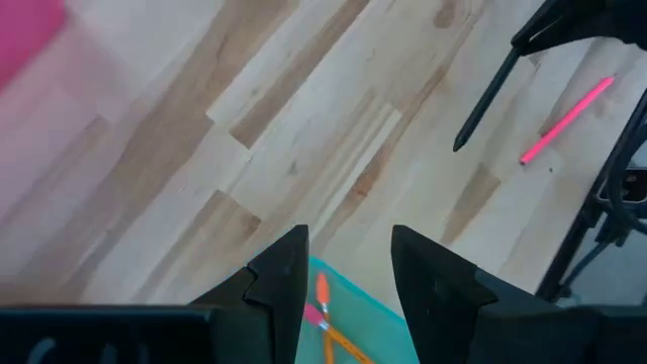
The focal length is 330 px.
How far ahead along the tool axis is the pink pencil from the TCP? A rough figure will do.
293 mm.
does the tool need to go right to center on the pink pencil
True or false?
True.
